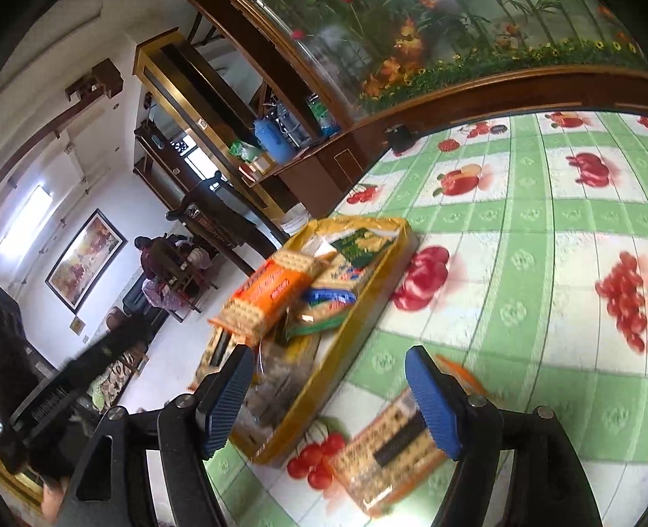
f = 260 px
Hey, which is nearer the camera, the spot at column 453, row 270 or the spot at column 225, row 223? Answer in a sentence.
I'd say the spot at column 453, row 270.
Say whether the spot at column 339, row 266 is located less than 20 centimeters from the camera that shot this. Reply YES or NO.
NO.
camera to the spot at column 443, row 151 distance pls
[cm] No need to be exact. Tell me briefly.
Looks like 42 centimeters.
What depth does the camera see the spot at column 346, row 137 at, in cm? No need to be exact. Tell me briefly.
Estimated at 135 centimeters.
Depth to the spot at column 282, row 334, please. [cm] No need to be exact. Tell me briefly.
Roughly 25 centimeters from the viewpoint.
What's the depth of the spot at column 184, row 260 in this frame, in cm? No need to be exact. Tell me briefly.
Roughly 290 centimeters.
